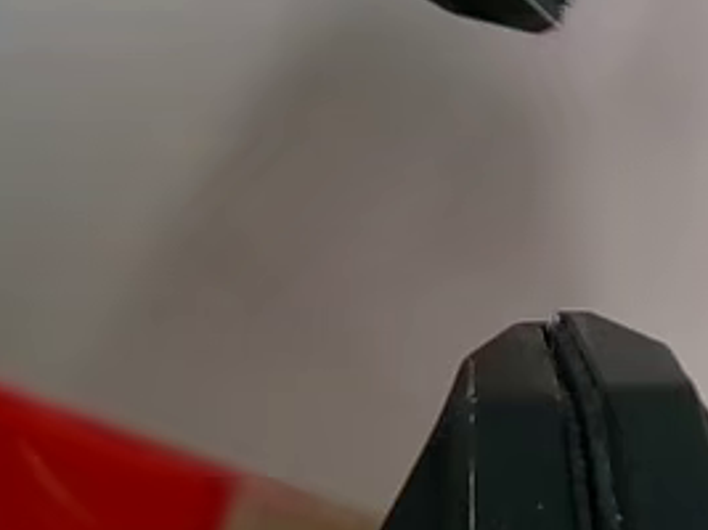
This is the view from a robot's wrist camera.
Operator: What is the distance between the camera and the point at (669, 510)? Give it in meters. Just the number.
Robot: 0.063
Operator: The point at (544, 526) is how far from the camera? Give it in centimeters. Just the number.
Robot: 6.4
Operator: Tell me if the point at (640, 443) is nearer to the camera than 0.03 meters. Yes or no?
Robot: No
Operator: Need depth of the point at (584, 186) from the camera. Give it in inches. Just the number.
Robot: 7.7
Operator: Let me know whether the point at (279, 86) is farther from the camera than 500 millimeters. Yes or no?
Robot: No
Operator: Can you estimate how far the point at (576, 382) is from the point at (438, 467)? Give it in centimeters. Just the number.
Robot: 1.2
